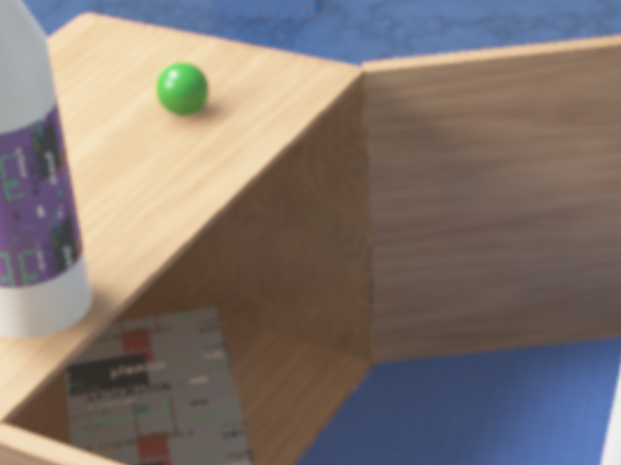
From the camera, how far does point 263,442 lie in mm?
1278

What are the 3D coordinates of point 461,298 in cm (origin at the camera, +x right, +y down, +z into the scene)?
(13.7, 6.0, 133.6)

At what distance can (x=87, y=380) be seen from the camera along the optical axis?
1314 millimetres

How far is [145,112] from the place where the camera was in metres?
1.159

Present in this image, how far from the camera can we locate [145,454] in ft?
4.029

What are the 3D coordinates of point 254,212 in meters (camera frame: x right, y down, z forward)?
(-0.051, -0.018, 1.336)

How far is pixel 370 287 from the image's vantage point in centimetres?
131.7

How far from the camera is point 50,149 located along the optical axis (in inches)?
34.12

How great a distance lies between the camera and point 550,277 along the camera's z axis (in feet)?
4.372

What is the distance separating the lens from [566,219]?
1.299 metres

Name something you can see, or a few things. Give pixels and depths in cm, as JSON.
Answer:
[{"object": "book", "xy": [161, 401], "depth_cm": 128.5}, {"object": "ball", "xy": [182, 89], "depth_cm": 112.2}]

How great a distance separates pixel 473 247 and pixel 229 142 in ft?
0.965
